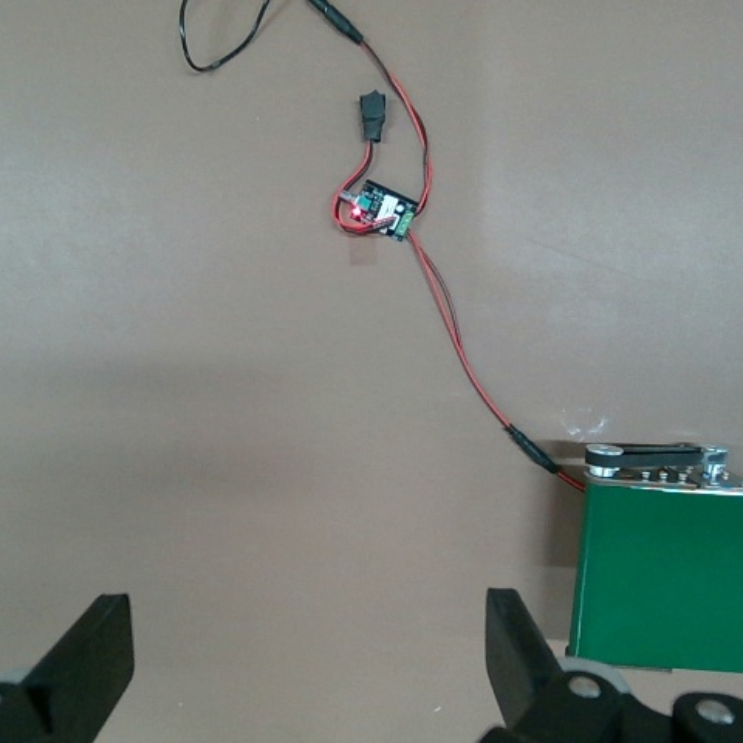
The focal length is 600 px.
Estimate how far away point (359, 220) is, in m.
0.505
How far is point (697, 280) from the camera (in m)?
0.505
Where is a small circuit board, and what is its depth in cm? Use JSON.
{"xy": [378, 202], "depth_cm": 50.0}
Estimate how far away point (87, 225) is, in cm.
52.5
